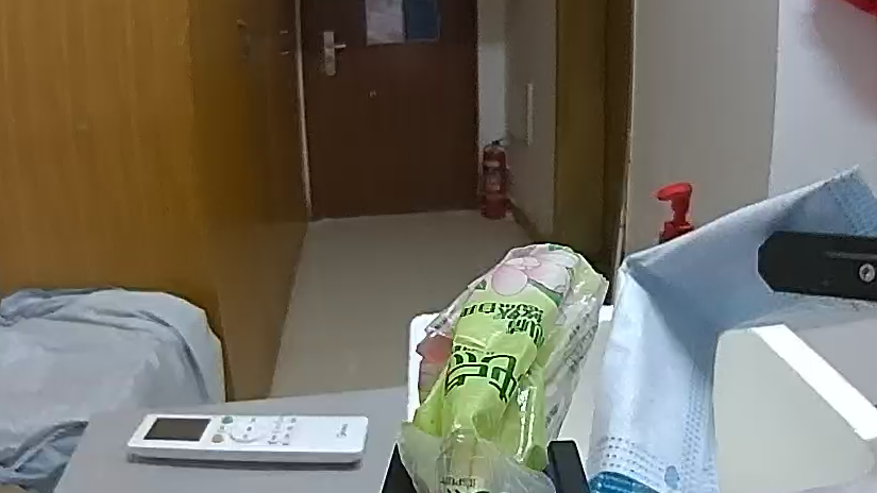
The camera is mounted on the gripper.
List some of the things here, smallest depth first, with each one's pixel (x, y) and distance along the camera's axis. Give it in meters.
- red fire extinguisher: [677, 197]; 0.407 m
- white remote control: [188, 438]; 0.458 m
- red fire extinguisher: [494, 203]; 3.824 m

